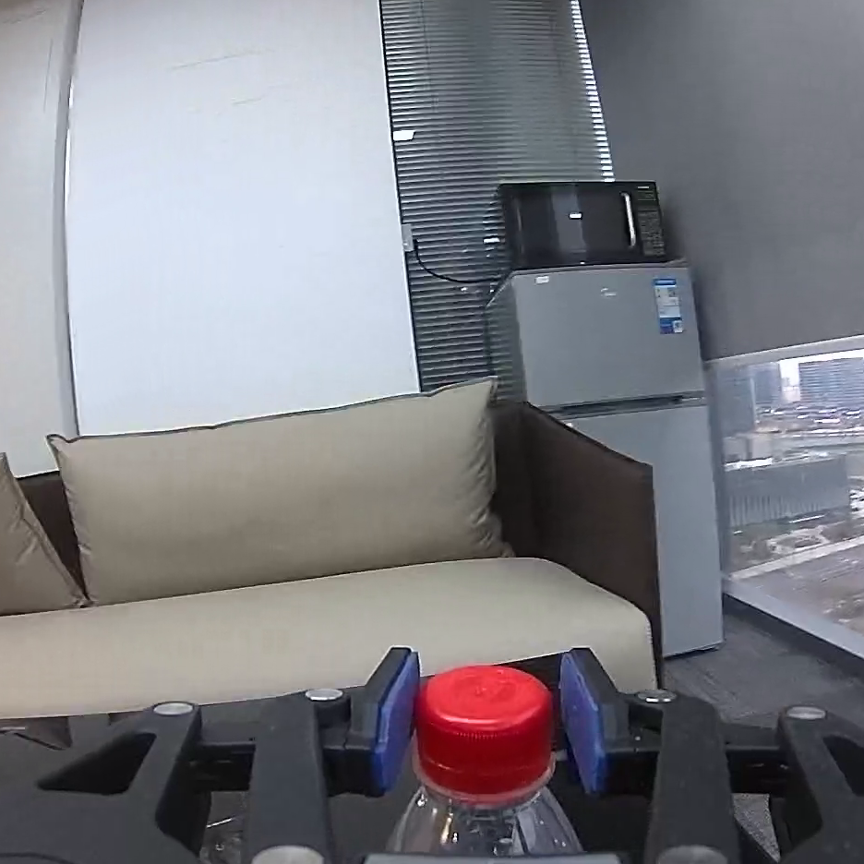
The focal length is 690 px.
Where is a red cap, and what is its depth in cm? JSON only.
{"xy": [485, 722], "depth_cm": 12.3}
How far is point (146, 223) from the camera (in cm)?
154.0
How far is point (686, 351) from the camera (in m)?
1.692
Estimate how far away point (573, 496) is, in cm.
124.8
